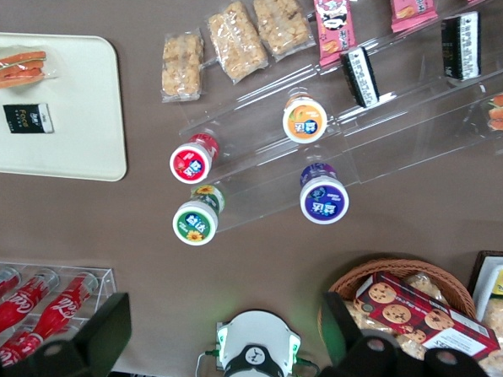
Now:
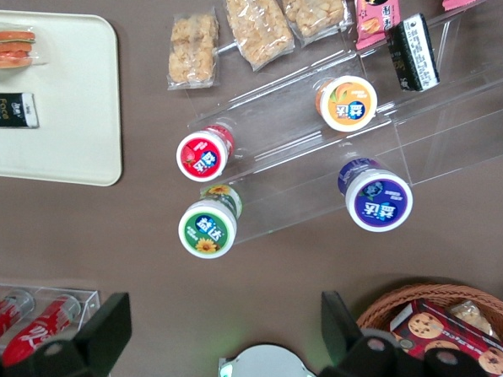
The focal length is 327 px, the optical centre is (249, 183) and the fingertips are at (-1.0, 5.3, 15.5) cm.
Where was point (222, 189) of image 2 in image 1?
[207, 189]
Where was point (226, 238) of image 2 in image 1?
[209, 230]
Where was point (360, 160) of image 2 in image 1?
[316, 165]
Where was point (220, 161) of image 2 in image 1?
[205, 167]
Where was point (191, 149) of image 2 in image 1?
[181, 159]
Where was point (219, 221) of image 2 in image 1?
[203, 217]
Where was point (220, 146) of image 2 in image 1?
[204, 155]
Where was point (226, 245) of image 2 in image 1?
[210, 235]
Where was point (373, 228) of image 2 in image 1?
[320, 222]
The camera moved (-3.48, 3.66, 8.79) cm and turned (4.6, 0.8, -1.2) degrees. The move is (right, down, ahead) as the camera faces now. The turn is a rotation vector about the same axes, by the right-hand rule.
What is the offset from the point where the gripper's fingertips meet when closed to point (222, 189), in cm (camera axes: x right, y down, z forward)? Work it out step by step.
In image 1: (207, 189)
Lens distortion: small
Corrected for the turn = (207, 189) rotated by (-4.6, -0.8, 1.2) degrees = (202, 214)
Shift in y = 214 - 189 = 25 px
Pixels from centre = 214 - 183 = 31 px
Depth = (focal length * move down - pixels from centre * move ahead) / shift = (327 * 3.66 - 31 * 8.79) / 25 = (1196.82 - 272.49) / 25 = 924.33 / 25 = 37.0 cm
Right of the camera = (x - centre x) * depth / focal length = (222 - 249) * 37.0 / 327 = -3.1 cm
Down from the camera = (y - centre y) * depth / focal length = (189 - 183) * 37.0 / 327 = 0.7 cm
From the fingertips = (right, down, depth) - fingertips = (-3.1, 0.7, 37.0) - (-1.0, 5.3, 15.5) = (-2.1, -4.6, 21.5) cm
Is that point where the fingertips would close? no
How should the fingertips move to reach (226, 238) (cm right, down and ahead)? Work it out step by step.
In image 1: (209, 230)
Lens distortion: small
Corrected for the turn = (209, 230) rotated by (-4.6, -0.8, 1.2) degrees = (202, 256)
Shift in x = 202 - 226 = -24 px
Pixels from centre = 202 - 249 = -47 px
Depth = (focal length * move right - pixels from centre * move ahead) / shift = (327 * (-3.48) - (-47) * 8.79) / (-24) = (-1137.96 - (-413.13)) / (-24) = -724.83 / (-24) = 30.2 cm
Right of the camera = (x - centre x) * depth / focal length = (226 - 249) * 30.2 / 327 = -2.1 cm
Down from the camera = (y - centre y) * depth / focal length = (238 - 183) * 30.2 / 327 = 5.1 cm
From the fingertips = (right, down, depth) - fingertips = (-2.1, 5.1, 30.2) - (-1.0, 5.3, 15.5) = (-1.1, -0.2, 14.7) cm
Is that point where the fingertips would close? no
